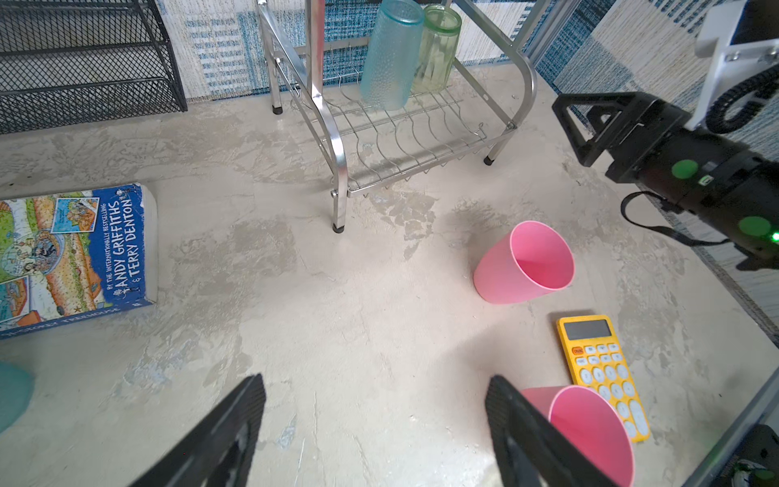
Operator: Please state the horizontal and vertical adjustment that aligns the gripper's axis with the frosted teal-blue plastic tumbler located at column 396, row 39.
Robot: right: 35 mm, up: 143 mm
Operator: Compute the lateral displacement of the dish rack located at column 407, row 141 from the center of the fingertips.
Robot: right: 66 mm
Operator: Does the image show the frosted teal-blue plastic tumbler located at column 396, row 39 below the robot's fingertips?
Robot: no
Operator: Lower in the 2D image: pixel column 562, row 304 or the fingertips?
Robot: the fingertips
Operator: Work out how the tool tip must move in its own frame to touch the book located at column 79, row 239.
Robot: left: 310 mm, down: 45 mm, forward: 199 mm
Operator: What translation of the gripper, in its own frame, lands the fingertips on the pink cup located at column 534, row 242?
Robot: right: 206 mm, down: 73 mm, forward: 239 mm
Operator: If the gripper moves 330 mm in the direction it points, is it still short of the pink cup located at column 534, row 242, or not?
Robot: no
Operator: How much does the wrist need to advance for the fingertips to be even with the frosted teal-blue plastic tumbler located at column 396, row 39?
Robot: approx. 361 mm
